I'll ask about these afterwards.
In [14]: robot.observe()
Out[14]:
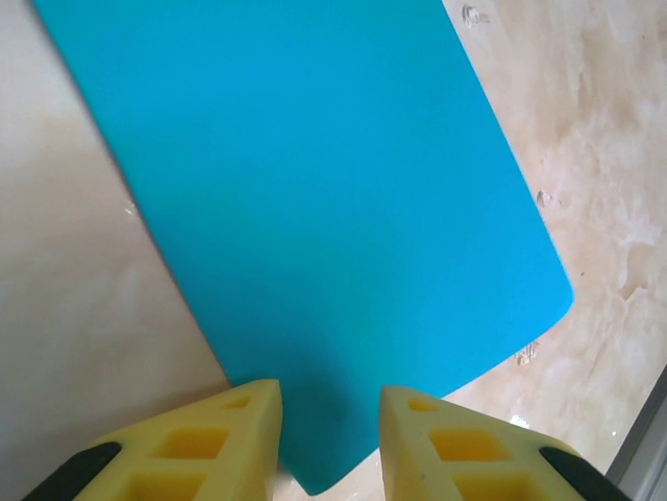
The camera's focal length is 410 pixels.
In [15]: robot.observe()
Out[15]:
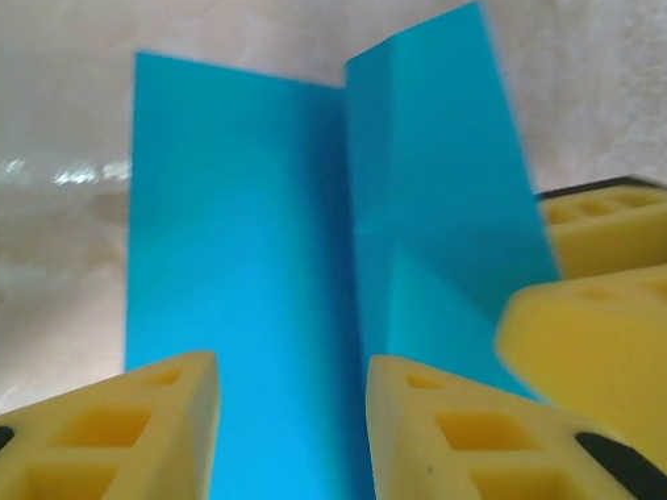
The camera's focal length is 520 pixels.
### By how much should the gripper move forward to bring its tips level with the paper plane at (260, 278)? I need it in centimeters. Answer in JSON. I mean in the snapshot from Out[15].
{"answer_cm": 4.5}

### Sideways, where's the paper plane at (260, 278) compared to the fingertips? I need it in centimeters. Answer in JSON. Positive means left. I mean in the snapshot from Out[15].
{"left_cm": 0.9}

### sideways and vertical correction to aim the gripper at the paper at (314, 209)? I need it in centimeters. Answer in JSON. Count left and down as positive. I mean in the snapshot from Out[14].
{"left_cm": 0.4, "down_cm": -3.8}

